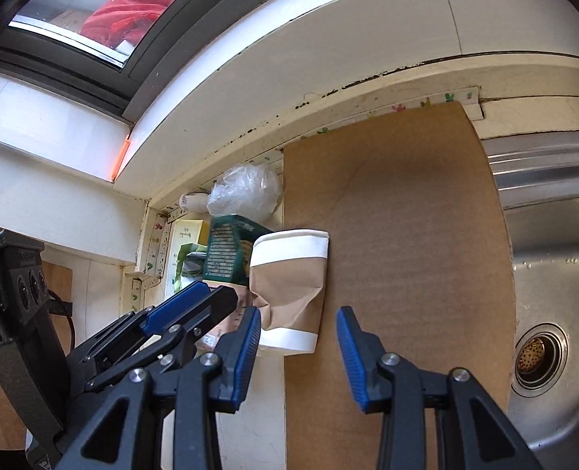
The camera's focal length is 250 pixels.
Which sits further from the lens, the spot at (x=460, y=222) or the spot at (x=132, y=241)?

spot at (x=132, y=241)

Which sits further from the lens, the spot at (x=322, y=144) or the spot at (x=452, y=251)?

spot at (x=322, y=144)

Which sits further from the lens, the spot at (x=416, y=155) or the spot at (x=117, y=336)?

spot at (x=416, y=155)

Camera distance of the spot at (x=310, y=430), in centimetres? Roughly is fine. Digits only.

14

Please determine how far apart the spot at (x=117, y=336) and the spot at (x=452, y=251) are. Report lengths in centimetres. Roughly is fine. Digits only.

22

